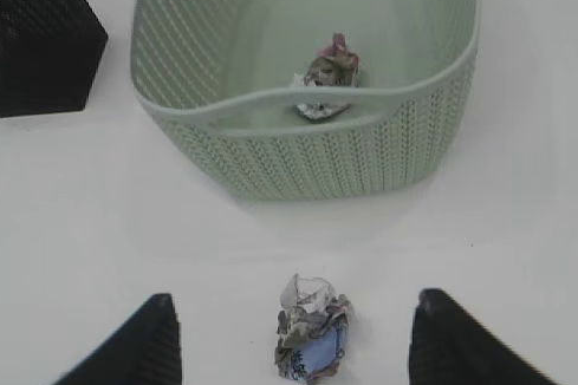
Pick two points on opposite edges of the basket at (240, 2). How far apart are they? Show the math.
True span ~ 14.6 cm
Opposite edges: (131, 62), (474, 62)
Span in pixels = 474 - 131 = 343 px
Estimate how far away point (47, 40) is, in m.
0.345
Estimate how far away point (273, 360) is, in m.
0.262
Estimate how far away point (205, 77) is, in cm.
33.5
